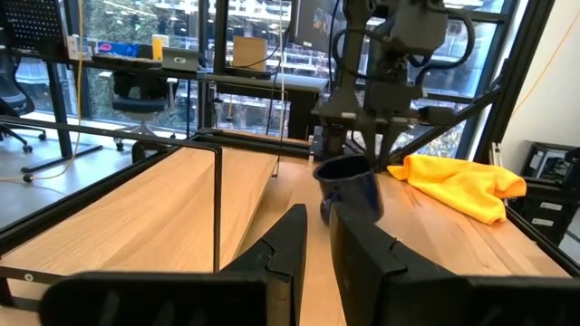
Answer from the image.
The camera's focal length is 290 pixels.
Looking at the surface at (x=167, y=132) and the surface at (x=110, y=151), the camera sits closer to the surface at (x=110, y=151).
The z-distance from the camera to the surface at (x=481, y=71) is 325.7 centimeters.
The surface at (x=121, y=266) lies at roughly 27.1 centimeters from the camera.
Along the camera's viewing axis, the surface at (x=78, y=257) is 27.5 centimeters out.
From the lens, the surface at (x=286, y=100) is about 114.2 centimeters away.
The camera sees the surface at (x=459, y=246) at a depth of 45.6 centimeters.
